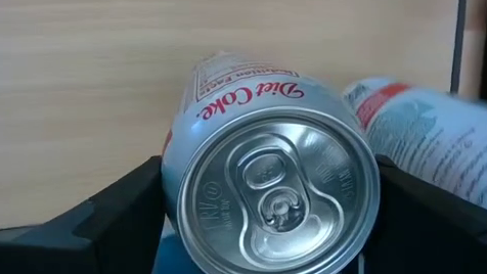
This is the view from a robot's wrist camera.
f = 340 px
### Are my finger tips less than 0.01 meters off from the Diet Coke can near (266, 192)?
No

